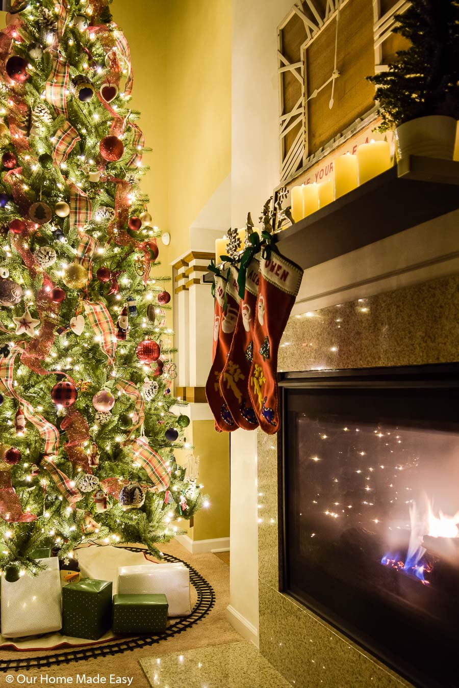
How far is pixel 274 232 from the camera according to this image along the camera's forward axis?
191 centimetres

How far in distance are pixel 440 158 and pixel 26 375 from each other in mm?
1908

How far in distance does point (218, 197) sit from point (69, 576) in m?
2.46

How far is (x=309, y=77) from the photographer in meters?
1.99

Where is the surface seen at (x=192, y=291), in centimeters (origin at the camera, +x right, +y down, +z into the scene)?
(-30, -42, 412)

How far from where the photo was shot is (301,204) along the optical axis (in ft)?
5.44

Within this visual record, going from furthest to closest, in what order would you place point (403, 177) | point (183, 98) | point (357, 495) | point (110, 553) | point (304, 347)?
point (183, 98), point (110, 553), point (304, 347), point (357, 495), point (403, 177)

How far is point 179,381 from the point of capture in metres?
4.43

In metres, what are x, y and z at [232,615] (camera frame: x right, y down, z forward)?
(0.01, 1.34, 2.53)

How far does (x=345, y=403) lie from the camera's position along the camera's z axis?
167cm

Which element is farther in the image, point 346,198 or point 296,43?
point 296,43

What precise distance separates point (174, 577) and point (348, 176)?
217cm

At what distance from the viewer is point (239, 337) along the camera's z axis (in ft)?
6.69

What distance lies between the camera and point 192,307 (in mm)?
4129

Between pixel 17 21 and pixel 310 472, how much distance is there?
2.40m

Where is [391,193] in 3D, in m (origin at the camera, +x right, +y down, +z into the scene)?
(0.36, -0.33, 1.13)

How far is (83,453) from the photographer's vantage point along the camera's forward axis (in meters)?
2.33

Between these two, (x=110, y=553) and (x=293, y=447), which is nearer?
(x=293, y=447)

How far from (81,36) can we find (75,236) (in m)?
1.01

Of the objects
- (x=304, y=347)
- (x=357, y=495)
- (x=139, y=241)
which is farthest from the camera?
(x=139, y=241)

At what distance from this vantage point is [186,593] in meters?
2.66

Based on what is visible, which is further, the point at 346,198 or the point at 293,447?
the point at 293,447

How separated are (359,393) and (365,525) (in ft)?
1.34
